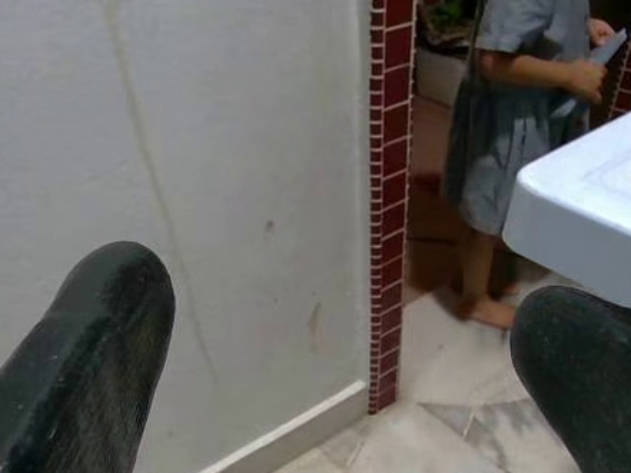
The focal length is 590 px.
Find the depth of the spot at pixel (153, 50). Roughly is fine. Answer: The depth is 23 inches.
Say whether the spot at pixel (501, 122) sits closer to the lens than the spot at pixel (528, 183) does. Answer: Nope
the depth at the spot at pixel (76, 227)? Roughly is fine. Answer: 24 inches or so.
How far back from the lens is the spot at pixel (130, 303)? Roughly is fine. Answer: Estimated at 3 inches.
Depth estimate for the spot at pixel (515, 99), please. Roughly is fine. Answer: Its depth is about 38 inches.
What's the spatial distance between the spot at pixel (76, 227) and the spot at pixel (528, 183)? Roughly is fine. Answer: Around 19 inches.
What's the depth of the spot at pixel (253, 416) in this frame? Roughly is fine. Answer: Looks like 35 inches.
